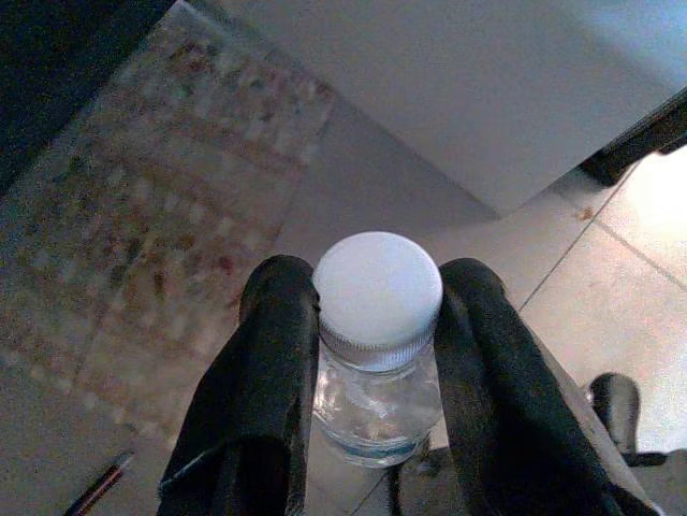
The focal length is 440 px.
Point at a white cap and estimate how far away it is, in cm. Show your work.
Position in the image: (378, 282)
Edge pixels: (377, 232), (377, 370)
Size in pixels = 370 − 232 = 138 px
Actual size ≈ 3.0 cm
Depth = focal length × actual size ÷ size in pixels = 440 × 3.0 ÷ 138 = 9.6 cm
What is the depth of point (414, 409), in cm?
11.6
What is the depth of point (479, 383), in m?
0.07
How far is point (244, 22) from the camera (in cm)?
74.0
